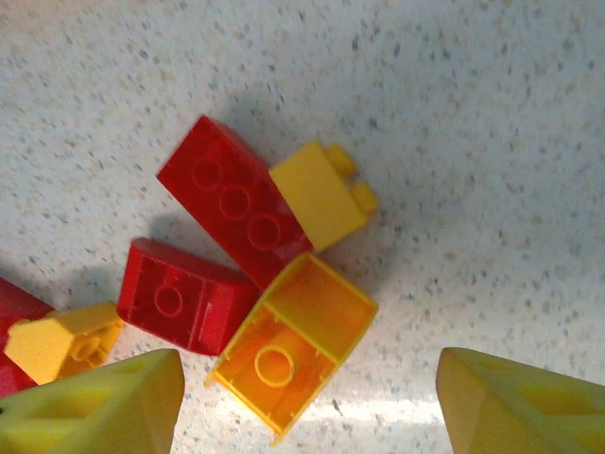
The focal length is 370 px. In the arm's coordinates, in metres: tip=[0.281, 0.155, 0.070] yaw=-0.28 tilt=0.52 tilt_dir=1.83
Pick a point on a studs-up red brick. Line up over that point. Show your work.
Studs-up red brick: pixel (20, 305)
Spot straight below the gripper: (327, 343)
Offset right in the picture ≈ -0.168 m
Offset up in the picture ≈ -0.003 m
Picture right, in the arm's axes = (cos(yaw), sin(yaw)) = (cos(-0.28), sin(-0.28)) = (0.961, -0.276)
Picture up, in the arm's axes = (-sin(yaw), cos(yaw)) = (0.276, 0.961)
Move = offset right · picture right + offset up · picture up = -0.168 · (0.961, -0.276) + (-0.003) · (0.276, 0.961) = (-0.162, 0.043) m
Goal = tip + move = (0.281, 0.155) + (-0.162, 0.043) = (0.119, 0.198) m
Distance to move = √((-0.162)² + 0.043²) = 0.168 m
Lined up before moving (within 0.02 m)? 0.168 ≥ 0.02, so no
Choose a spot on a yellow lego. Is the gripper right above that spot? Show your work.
Yellow lego: pixel (331, 208)
Spot straight below the gripper: (327, 343)
Offset right in the picture ≈ 0.000 m
Offset up in the picture ≈ 0.041 m
Picture right, in the arm's axes = (cos(yaw), sin(yaw)) = (cos(-0.28), sin(-0.28)) = (0.961, -0.276)
Picture up, in the arm's axes = (-sin(yaw), cos(yaw)) = (0.276, 0.961)
Move = offset right · picture right + offset up · picture up = 0.000 · (0.961, -0.276) + 0.041 · (0.276, 0.961) = (0.011, 0.039) m
Goal = tip + move = (0.281, 0.155) + (0.011, 0.039) = (0.292, 0.194) m
Distance to move = √(0.011² + 0.039²) = 0.041 m
Lined up (within 0.02 m)? 0.041 ≥ 0.02, so no
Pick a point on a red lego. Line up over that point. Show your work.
Red lego: pixel (213, 174)
Spot straight below the gripper: (327, 343)
Offset right in the picture ≈ -0.048 m
Offset up in the picture ≈ 0.056 m
Picture right, in the arm's axes = (cos(yaw), sin(yaw)) = (cos(-0.28), sin(-0.28)) = (0.961, -0.276)
Picture up, in the arm's axes = (-sin(yaw), cos(yaw)) = (0.276, 0.961)
Move = offset right · picture right + offset up · picture up = -0.048 · (0.961, -0.276) + 0.056 · (0.276, 0.961) = (-0.031, 0.067) m
Goal = tip + move = (0.281, 0.155) + (-0.031, 0.067) = (0.250, 0.222) m
Distance to move = √((-0.031)² + 0.067²) = 0.074 m
Lined up before moving (within 0.02 m)? 0.074 ≥ 0.02, so no
